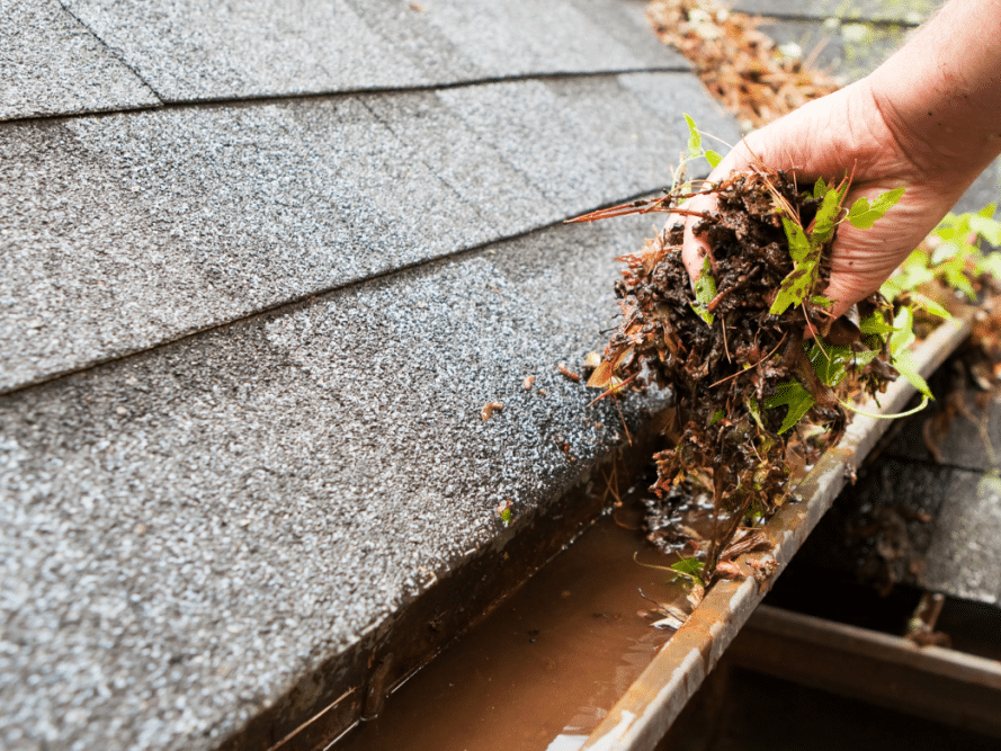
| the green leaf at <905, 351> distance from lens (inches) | 19 |
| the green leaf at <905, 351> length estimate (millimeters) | 45 |
